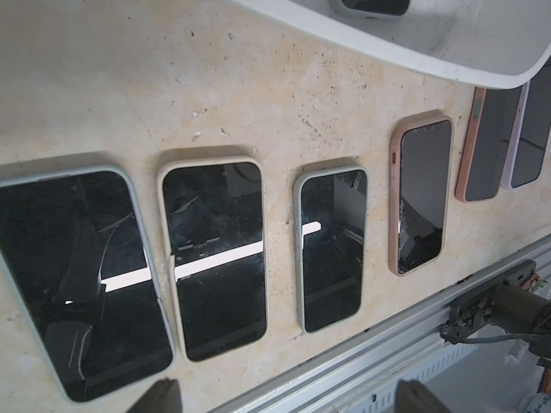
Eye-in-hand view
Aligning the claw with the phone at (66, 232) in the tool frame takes 12 centimeters left and 0 centimeters up.
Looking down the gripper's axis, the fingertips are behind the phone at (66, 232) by 9 centimeters.
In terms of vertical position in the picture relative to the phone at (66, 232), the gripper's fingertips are further down.
